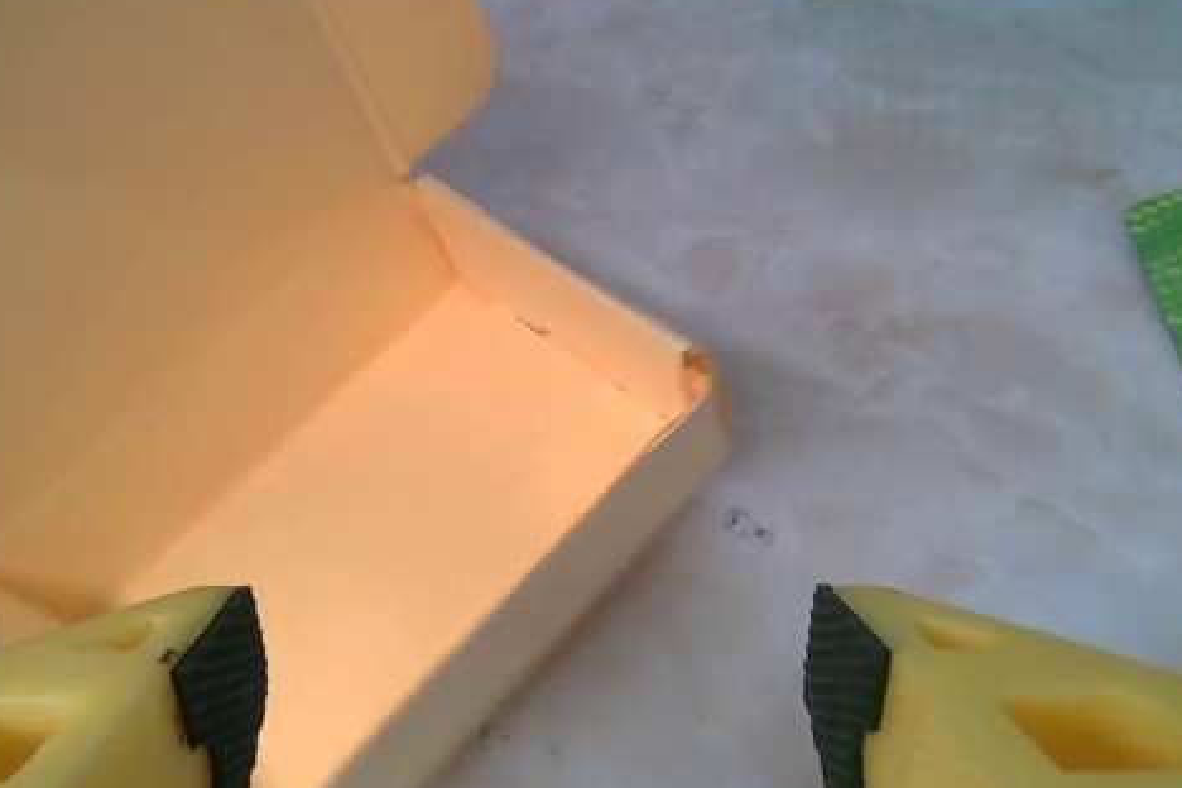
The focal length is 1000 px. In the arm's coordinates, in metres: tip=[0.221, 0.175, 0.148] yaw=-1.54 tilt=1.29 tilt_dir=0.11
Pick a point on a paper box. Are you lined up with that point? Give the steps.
Paper box: pixel (102, 311)
Going straight down, the gripper lands: below the image
Error right in the image ≈ -0.119 m
Error up in the image ≈ 0.120 m
Image right, in the arm's axes = (cos(yaw), sin(yaw)) = (cos(-1.54), sin(-1.54)) = (0.031, -1.000)
Image up, in the arm's axes = (-sin(yaw), cos(yaw)) = (1.000, 0.031)
Move = error right × image right + error up × image up = -0.119 × (0.031, -1.000) + 0.120 × (1.000, 0.031) = (0.116, 0.123) m
Goal = tip + move = (0.221, 0.175) + (0.116, 0.123) = (0.337, 0.298) m
Distance to move = √(0.116² + 0.123²) = 0.169 m
Lined up (within 0.02 m)? 0.169 ≥ 0.02, so no
